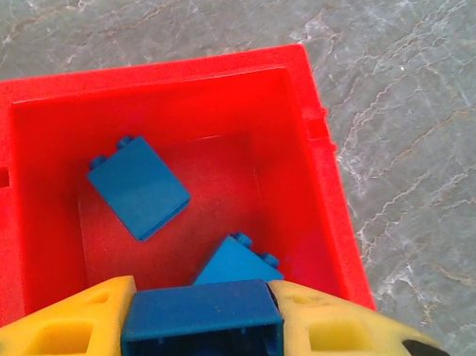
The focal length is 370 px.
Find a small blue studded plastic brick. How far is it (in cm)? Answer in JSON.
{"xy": [197, 316], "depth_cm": 7.4}
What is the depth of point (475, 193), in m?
0.220
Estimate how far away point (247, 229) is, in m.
0.201
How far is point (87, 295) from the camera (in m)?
0.082
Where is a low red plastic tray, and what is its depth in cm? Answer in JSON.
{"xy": [155, 74], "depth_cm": 13.5}
